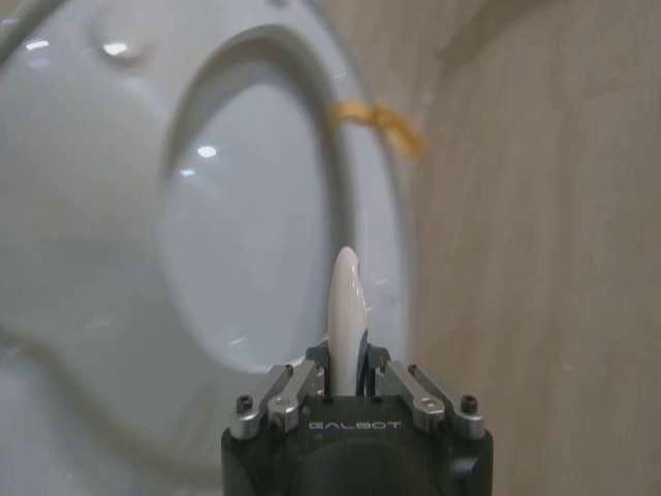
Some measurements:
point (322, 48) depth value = 43 cm
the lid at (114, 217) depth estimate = 22 cm
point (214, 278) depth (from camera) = 33 cm
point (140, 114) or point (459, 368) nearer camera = Point (140, 114)
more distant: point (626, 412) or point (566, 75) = Point (566, 75)
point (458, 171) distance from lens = 83 cm
